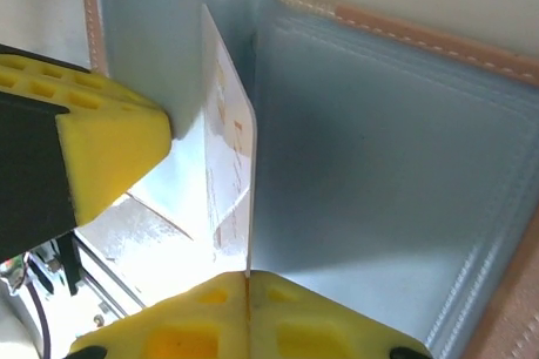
Which way and how far, on each of its three axes, should the hand travel to reach the white card seen at (x=230, y=142)? [cm] left: 0.4 centimetres, up: 2.3 centimetres, forward: 2.4 centimetres
How far does the hand have to reach forward to get level with the open holder seen at (x=409, y=155)? [cm] approx. 1.6 centimetres
Left/right offset of the open holder seen at (x=409, y=155) with respect to the end effector? [cm] right: 3.4 centimetres
how much up/down does the arm need to go, in the end effector's frame, to face the open holder seen at (x=409, y=155) straight on
[cm] up: 2.4 centimetres
